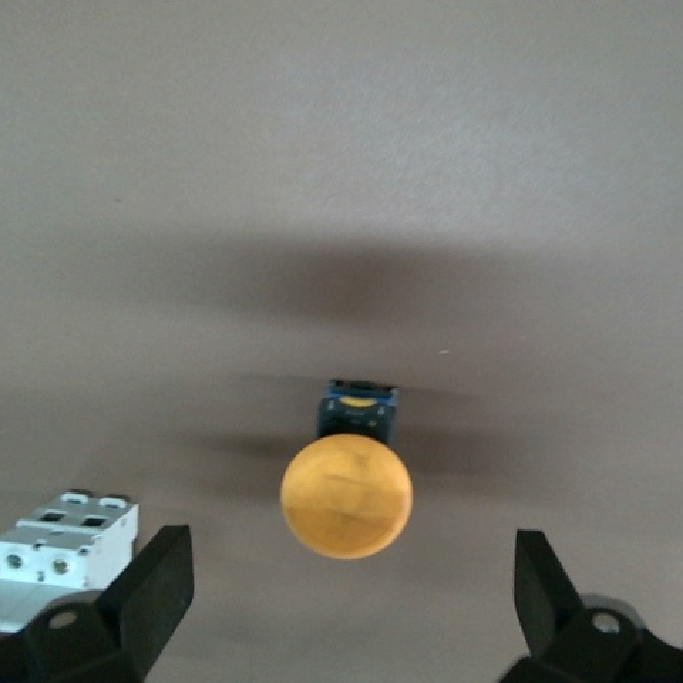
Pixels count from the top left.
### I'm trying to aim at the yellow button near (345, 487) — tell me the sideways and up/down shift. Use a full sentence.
Along its own axes, the gripper should go toward the yellow button near (345, 487) by 0.1 inches left and 0.7 inches up.

